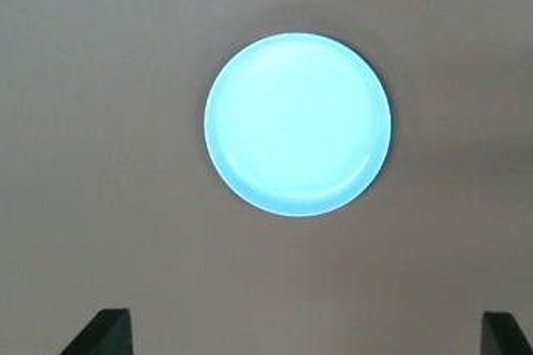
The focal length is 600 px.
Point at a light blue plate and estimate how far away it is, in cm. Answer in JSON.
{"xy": [299, 126], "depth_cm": 60.6}
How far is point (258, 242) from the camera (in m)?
0.631
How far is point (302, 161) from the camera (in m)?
0.612
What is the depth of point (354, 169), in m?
0.610
